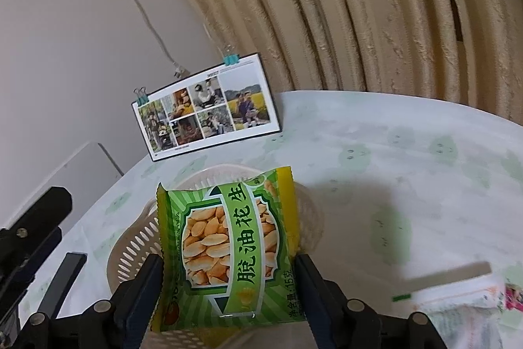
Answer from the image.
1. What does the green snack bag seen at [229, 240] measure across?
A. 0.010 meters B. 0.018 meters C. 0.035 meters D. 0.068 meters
D
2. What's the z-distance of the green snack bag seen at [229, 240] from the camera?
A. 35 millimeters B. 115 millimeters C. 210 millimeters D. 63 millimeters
B
